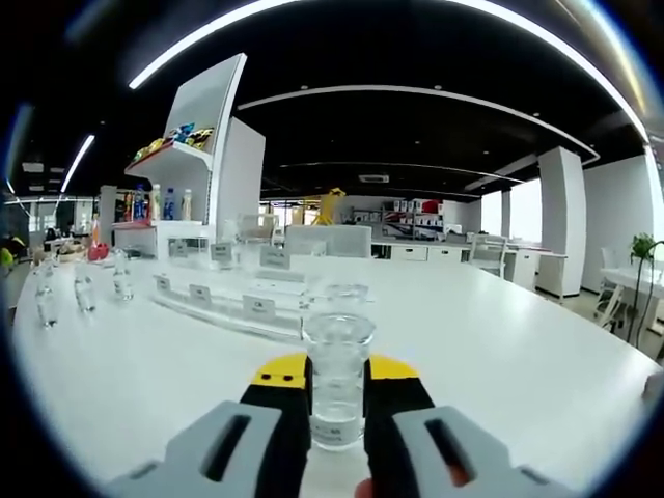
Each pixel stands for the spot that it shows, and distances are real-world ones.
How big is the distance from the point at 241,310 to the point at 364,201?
5.330 metres

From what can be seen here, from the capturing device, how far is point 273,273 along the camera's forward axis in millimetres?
310

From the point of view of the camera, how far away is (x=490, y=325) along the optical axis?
0.283 m

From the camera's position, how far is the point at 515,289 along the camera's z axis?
468mm

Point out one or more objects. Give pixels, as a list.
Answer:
- white table (540,384)
- clear reagent bottle (337,376)

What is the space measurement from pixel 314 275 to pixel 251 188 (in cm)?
355.1

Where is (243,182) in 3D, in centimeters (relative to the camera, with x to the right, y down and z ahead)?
(-154.8, -107.4, 312.3)

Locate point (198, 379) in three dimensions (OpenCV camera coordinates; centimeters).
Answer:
(-13.7, 12.5, 15.0)

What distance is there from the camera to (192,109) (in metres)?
1.010

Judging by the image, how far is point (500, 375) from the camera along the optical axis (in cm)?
15.8

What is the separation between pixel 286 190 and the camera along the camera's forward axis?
560.3cm

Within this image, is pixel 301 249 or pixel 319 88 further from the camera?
pixel 319 88

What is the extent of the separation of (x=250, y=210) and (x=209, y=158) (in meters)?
2.592

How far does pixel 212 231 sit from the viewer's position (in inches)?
41.52

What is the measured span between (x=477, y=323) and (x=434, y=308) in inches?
3.83

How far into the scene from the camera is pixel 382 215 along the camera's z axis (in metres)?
5.352

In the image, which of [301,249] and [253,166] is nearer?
[301,249]
